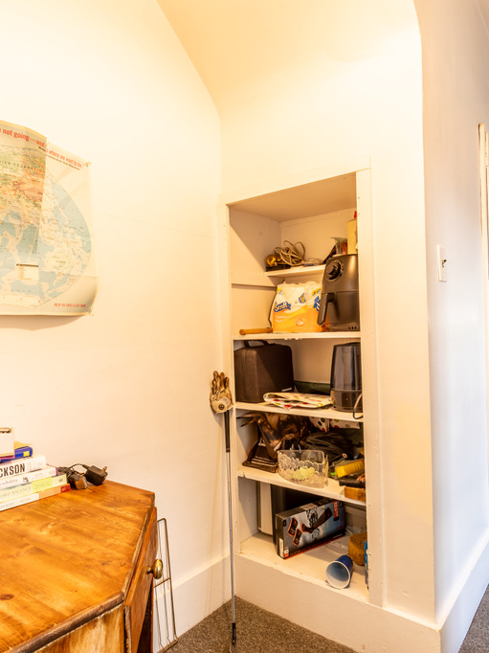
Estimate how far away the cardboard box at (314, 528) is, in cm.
198.0
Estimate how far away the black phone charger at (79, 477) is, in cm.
127.0
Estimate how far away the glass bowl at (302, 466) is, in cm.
179.5
